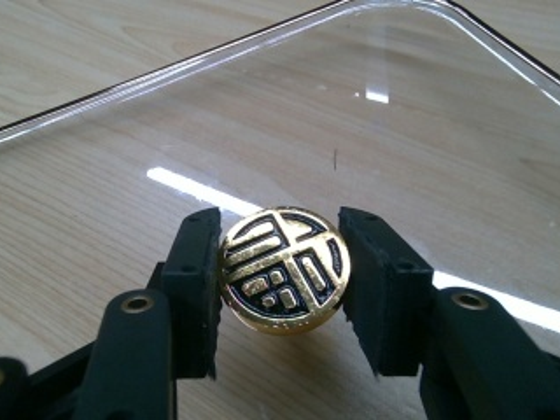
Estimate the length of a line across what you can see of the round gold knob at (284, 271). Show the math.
Physical span ≈ 3.0 cm
Edges: (284, 207), (284, 333)
Apparent span = 333 - 207 = 126 px
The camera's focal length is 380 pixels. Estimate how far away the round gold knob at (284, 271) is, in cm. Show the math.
Depth = focal length × physical span / apparent span = 380 × 3.0 / 126 = 9.0 cm
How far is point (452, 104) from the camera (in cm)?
17.4
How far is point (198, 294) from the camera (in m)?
0.072
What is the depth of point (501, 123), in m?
0.166
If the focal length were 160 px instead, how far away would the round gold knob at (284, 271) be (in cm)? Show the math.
Depth = focal length × physical span / apparent span = 160 × 3.0 / 126 = 3.8 cm
